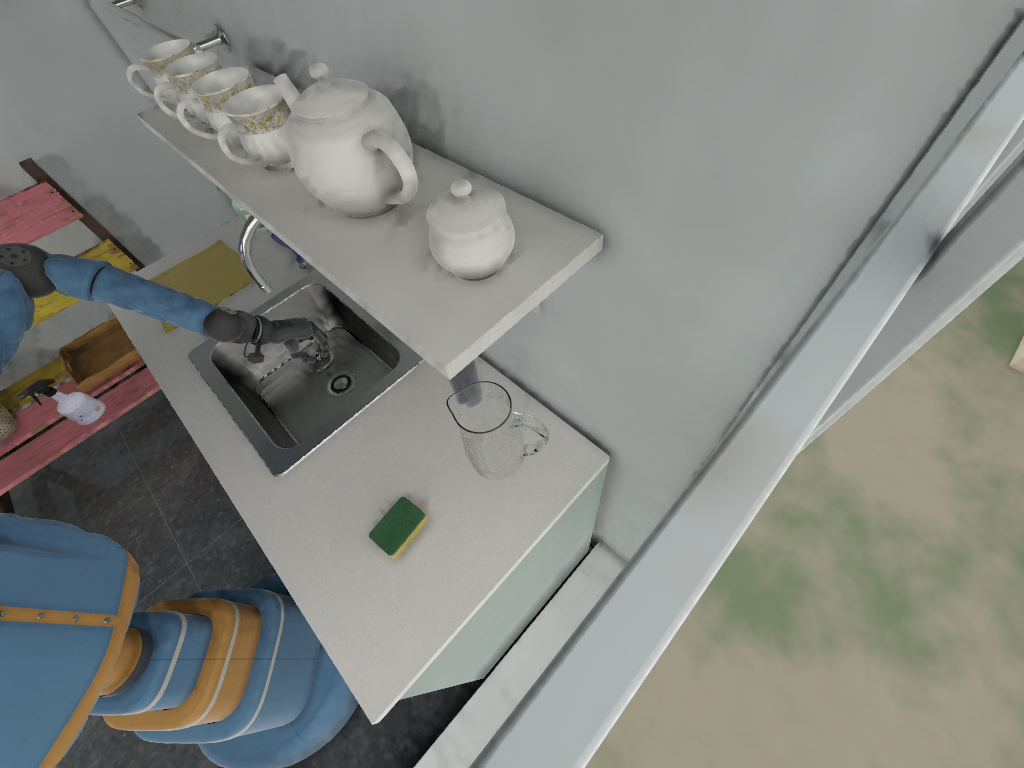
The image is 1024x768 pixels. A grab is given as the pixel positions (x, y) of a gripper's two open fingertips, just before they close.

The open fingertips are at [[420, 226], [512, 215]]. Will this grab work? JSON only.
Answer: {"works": true}

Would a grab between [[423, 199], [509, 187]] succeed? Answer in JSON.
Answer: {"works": false, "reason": "slips"}

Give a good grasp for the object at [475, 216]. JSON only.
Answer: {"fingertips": [[421, 226], [512, 207]]}

